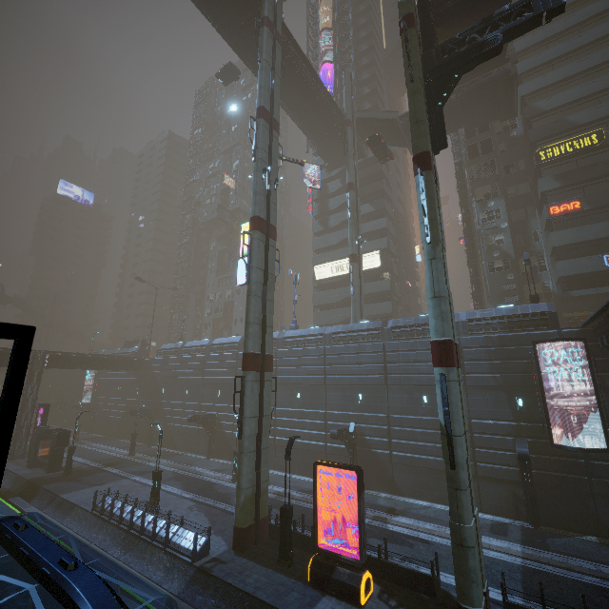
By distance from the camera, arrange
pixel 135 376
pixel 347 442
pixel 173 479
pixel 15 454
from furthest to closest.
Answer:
pixel 135 376
pixel 15 454
pixel 173 479
pixel 347 442

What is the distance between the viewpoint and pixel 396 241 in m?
45.0

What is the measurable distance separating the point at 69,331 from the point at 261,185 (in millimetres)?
83499

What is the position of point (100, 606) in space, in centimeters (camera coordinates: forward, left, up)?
(491, 329, -487)

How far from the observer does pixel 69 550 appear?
17500 millimetres

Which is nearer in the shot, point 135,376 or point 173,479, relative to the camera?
point 173,479

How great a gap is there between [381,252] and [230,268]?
3520 centimetres

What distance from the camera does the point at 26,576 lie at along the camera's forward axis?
25.0ft

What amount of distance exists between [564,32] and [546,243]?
23.0 metres

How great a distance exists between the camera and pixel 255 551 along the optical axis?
1582 cm

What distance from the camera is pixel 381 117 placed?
38.0 m

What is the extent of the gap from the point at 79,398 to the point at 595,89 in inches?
3337

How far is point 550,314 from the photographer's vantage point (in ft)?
68.8

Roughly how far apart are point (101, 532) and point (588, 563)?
26.8 metres

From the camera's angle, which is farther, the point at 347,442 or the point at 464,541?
the point at 347,442

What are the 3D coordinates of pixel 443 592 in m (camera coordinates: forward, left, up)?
(12.78, -5.85, -12.08)

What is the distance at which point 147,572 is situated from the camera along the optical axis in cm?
1537

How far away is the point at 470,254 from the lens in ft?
118

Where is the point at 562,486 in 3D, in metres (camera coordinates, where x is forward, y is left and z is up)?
(18.56, -15.75, -11.11)

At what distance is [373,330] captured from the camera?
92.0ft

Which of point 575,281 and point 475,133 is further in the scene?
point 475,133

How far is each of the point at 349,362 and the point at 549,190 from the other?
2646 centimetres

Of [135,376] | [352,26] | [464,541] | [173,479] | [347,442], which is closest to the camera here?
[464,541]
